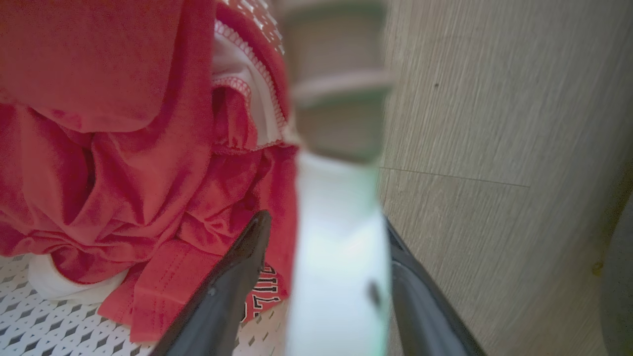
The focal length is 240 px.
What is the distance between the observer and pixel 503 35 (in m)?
0.143

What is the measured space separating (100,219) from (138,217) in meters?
0.019

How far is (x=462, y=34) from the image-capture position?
0.483ft

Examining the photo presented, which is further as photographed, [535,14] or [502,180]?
[502,180]

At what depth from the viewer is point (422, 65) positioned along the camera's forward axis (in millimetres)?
157

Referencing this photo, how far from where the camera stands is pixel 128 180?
135 mm

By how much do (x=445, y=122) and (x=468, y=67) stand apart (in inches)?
1.41

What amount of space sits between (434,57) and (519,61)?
50 millimetres

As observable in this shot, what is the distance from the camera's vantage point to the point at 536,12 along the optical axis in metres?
0.138

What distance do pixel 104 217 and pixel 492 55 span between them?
0.249m

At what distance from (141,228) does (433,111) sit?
0.203m

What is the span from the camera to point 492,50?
0.147 metres

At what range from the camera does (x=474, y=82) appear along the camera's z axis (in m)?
0.154

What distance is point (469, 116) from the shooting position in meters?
0.161

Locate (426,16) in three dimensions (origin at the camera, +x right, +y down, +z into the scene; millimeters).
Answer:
(67, -98, 147)

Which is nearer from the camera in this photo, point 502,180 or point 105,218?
point 105,218

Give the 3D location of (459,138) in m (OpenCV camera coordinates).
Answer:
(0.098, -0.026, 0.167)

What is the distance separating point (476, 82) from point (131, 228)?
0.235m

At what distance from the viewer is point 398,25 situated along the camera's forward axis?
0.152 meters

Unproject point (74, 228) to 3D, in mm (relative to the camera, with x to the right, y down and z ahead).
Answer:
(-131, 28, 129)
